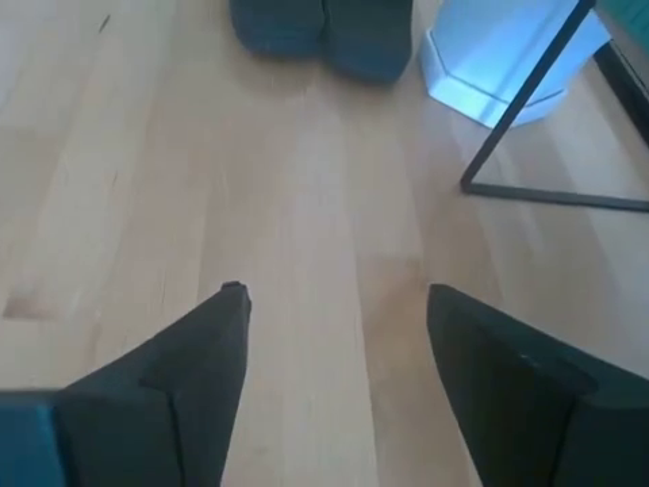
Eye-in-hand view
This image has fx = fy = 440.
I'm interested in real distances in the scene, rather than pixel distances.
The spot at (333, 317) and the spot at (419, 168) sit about 14.5 cm from each other.
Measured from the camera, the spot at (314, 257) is 27.0 cm away.
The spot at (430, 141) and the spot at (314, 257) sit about 15.4 cm from each other.
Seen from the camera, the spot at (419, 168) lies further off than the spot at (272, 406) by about 11.9 cm.
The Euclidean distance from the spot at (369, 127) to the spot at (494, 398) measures 29.3 cm.
